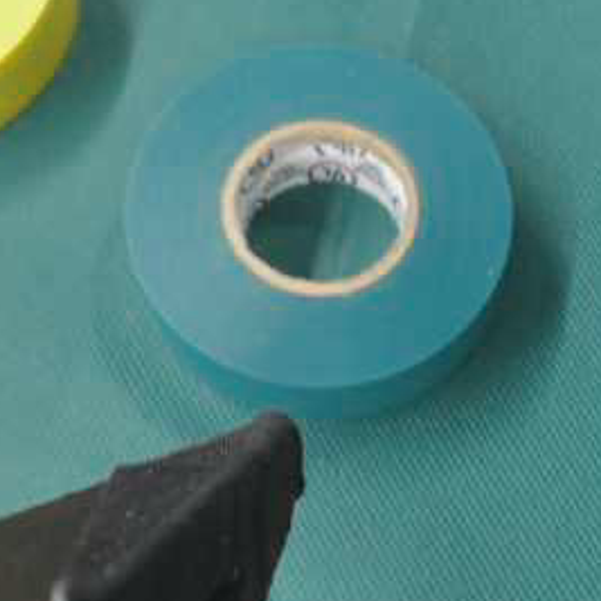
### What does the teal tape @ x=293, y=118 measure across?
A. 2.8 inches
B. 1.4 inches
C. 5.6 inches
A

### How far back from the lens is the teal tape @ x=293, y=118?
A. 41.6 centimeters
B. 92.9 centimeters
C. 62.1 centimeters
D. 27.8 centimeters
D

